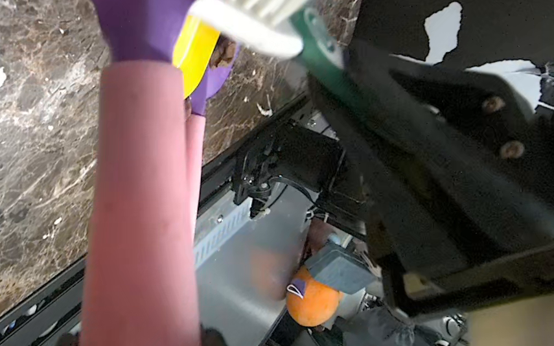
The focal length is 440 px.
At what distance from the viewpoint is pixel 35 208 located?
22.8cm

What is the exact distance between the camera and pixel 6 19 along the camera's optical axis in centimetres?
16.4

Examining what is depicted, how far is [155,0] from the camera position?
83 millimetres

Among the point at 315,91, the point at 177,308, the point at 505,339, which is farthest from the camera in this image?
the point at 505,339

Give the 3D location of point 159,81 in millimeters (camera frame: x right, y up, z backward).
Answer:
(-22, 16, -80)

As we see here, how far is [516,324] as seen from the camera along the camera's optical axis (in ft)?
0.633

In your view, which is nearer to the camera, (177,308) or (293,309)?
(177,308)

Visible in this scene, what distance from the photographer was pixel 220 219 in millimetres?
499

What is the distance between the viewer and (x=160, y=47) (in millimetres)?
83

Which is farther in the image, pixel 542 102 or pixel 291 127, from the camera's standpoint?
pixel 542 102

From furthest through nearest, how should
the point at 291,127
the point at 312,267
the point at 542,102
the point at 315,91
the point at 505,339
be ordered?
the point at 312,267, the point at 542,102, the point at 291,127, the point at 505,339, the point at 315,91

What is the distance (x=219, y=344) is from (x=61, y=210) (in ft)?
0.647

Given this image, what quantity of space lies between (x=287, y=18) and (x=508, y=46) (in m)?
0.700

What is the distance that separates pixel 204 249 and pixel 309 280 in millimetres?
522

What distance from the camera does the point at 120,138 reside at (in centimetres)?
7.6

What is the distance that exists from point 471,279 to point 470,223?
0.020 meters

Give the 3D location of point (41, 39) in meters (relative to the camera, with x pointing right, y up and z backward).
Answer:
(-0.112, 0.060, -0.186)

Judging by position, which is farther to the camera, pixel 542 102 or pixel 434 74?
pixel 542 102

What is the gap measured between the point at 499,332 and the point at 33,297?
23.3cm

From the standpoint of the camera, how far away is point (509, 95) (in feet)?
0.652

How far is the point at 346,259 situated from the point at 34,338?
742 millimetres

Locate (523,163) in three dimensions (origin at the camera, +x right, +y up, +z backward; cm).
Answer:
(7.6, 0.5, -17.9)

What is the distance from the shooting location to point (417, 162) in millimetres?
180
